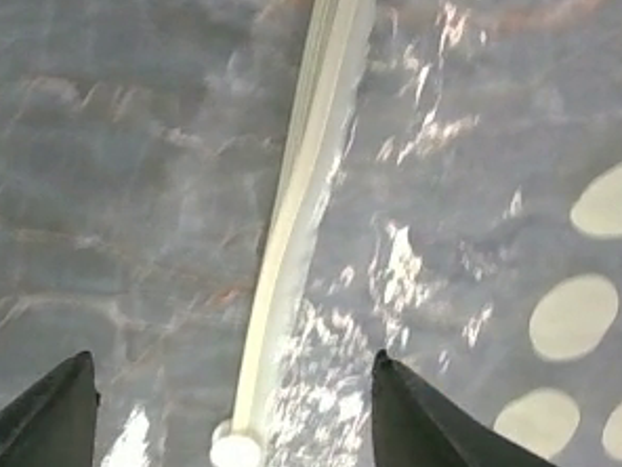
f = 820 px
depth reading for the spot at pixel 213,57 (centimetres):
19
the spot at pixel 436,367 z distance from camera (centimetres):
27
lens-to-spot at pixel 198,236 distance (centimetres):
22
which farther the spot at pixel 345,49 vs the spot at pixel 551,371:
spot at pixel 551,371
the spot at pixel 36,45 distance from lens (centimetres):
18
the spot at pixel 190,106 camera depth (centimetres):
20
